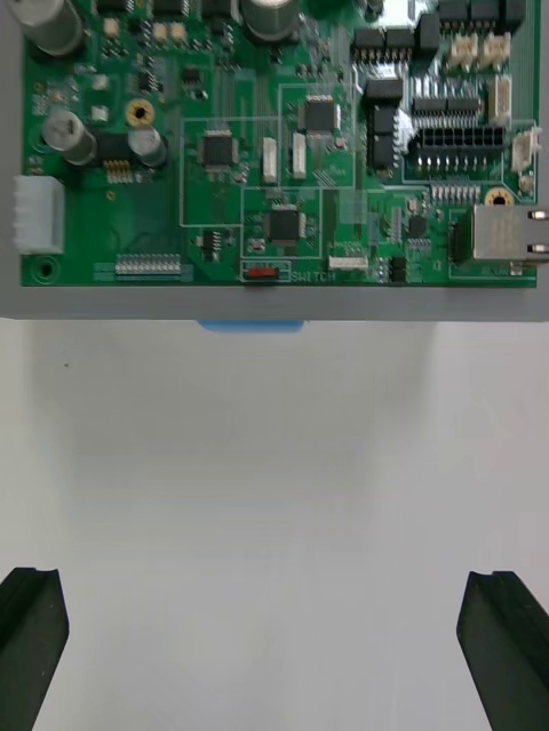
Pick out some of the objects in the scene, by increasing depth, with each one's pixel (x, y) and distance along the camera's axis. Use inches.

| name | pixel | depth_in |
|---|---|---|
| green circuit board | [184, 146] | 5.9 |
| gray tray | [187, 303] | 5.9 |

